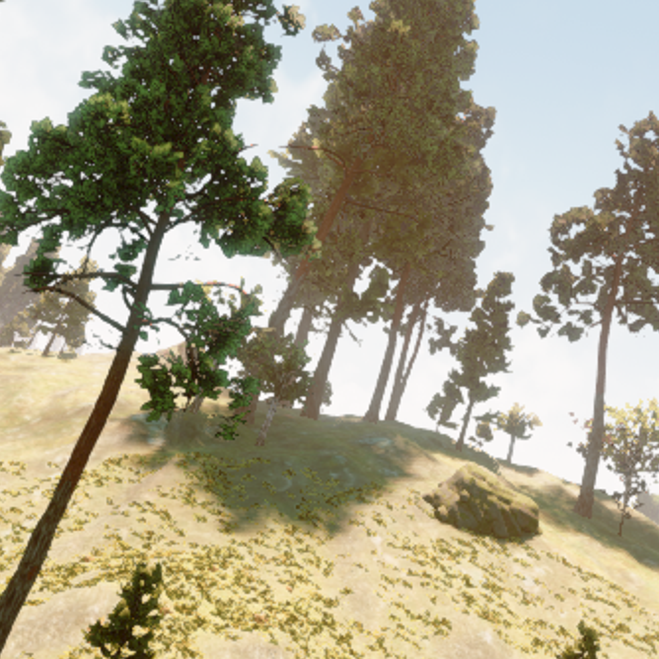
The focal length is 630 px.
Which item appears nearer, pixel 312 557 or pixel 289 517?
pixel 312 557

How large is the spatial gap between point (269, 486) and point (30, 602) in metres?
15.2

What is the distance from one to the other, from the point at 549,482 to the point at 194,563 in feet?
120

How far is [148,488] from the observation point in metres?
33.7

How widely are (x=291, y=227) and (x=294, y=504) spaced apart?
2088cm

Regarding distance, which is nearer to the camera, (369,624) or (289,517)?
(369,624)

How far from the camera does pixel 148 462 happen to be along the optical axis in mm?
37091

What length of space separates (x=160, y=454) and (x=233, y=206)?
24750 mm

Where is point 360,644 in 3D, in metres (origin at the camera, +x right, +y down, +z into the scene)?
(1.13, 11.58, 25.93)

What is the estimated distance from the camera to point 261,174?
52.9 feet

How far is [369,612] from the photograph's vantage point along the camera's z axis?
27715mm

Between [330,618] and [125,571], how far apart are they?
806 centimetres

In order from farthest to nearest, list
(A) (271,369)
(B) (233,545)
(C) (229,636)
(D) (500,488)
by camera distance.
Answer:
(A) (271,369) → (D) (500,488) → (B) (233,545) → (C) (229,636)

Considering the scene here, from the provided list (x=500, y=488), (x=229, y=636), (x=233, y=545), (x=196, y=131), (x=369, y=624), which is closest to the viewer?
(x=196, y=131)

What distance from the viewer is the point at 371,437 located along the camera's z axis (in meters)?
48.0

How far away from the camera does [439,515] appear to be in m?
36.6

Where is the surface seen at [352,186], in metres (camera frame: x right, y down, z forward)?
(2.17, -13.98, 59.18)

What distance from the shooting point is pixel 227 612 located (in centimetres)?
2480

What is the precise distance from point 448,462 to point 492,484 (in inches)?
376

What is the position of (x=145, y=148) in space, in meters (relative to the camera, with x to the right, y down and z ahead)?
(-4.35, -4.31, 14.33)

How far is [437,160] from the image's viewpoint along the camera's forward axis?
165ft

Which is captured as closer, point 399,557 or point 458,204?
point 399,557

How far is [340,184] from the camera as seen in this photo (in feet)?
194
